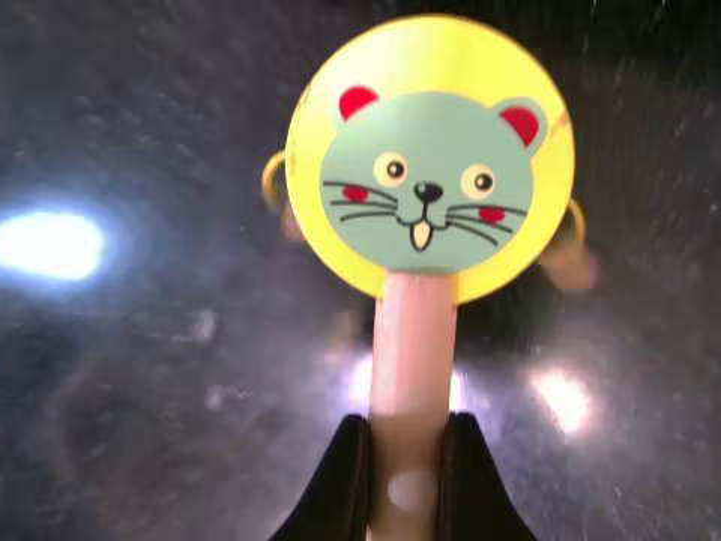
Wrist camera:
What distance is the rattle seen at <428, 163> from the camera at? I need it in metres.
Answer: The camera is 0.080 metres from the rattle seen at <428, 163>.
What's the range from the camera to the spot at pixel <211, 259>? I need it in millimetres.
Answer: I'd say 145 millimetres.
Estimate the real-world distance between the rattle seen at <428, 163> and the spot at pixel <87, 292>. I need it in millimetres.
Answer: 124 millimetres
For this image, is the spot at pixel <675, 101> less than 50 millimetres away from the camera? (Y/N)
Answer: N
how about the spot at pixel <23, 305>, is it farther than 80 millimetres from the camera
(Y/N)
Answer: Y
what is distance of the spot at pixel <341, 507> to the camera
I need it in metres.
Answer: Maybe 0.068 metres.
